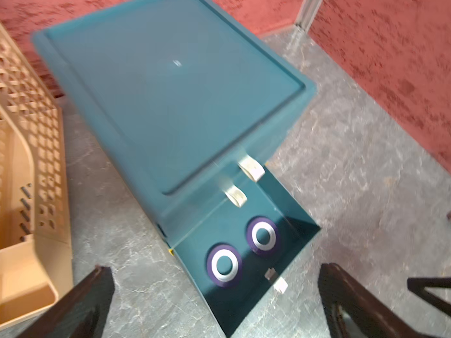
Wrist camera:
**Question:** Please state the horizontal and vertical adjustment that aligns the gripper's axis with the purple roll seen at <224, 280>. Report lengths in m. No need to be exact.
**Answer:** right by 0.01 meters, then down by 0.22 meters

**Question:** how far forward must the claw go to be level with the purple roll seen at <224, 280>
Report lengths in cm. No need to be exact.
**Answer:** around 14 centimeters

